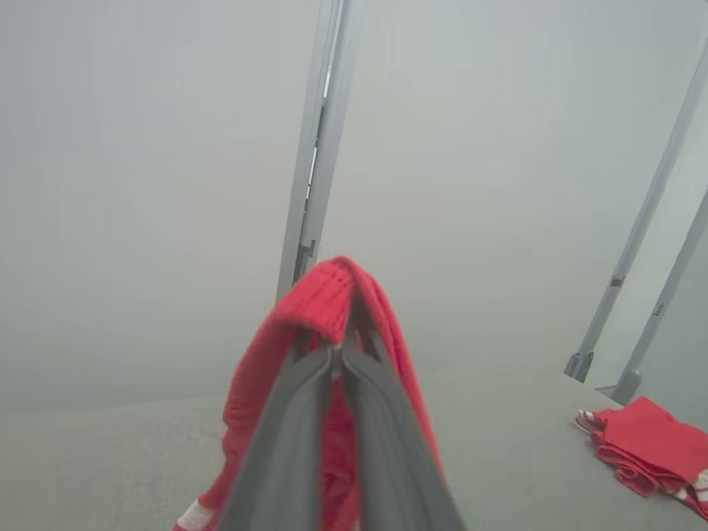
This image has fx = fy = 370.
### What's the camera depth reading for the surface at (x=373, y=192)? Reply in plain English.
It's roughly 73.5 centimeters from the lens.

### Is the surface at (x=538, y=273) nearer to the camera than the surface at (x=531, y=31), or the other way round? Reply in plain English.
The surface at (x=531, y=31).

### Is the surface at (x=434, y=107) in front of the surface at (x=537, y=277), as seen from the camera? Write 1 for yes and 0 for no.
1

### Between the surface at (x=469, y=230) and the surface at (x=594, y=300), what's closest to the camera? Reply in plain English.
The surface at (x=469, y=230) sits closer.

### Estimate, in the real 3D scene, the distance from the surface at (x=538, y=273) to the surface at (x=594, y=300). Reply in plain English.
About 31.7 centimeters apart.

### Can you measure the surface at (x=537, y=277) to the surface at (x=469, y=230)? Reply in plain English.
That's roughly 30.3 centimeters.

